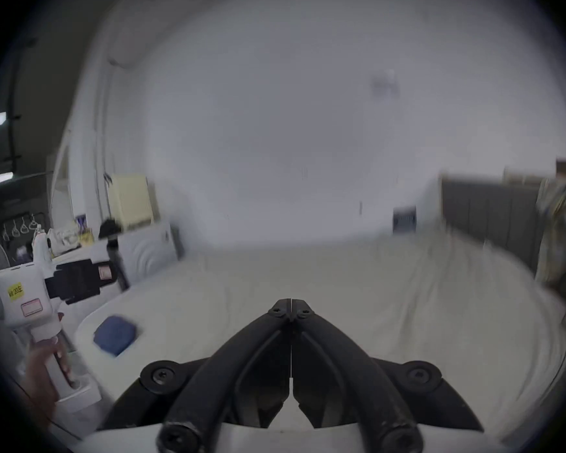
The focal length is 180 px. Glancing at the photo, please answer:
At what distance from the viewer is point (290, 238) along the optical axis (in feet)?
4.43

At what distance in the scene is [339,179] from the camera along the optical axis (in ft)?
3.82

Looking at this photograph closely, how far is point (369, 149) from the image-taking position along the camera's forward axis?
106.1 centimetres

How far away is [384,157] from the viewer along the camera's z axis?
1.04 metres

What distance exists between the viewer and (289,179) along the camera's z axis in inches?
49.93

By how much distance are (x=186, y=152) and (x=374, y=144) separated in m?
1.62

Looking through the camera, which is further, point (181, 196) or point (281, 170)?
point (181, 196)

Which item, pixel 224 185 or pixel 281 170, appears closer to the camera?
pixel 281 170

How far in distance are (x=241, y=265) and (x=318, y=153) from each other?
968 millimetres

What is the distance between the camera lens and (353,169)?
1122 mm

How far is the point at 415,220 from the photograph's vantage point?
1.05m

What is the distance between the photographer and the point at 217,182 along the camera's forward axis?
4.814 ft

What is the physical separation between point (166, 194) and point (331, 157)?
1681 mm

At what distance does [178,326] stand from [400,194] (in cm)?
142.6

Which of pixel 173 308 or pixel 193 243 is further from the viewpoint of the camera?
pixel 193 243

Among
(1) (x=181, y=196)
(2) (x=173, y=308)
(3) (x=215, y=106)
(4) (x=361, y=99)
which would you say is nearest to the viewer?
(2) (x=173, y=308)

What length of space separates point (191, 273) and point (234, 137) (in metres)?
1.13

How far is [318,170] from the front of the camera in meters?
1.20

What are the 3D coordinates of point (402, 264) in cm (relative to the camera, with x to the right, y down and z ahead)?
(57.1, 18.9, 75.1)

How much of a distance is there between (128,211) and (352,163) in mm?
1850

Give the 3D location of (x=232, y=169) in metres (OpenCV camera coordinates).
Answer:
(-0.404, -0.456, 1.395)

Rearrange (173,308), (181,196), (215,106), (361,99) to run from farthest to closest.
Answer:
1. (181,196)
2. (215,106)
3. (361,99)
4. (173,308)

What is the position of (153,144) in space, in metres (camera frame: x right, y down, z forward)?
(-1.525, -0.934, 1.677)
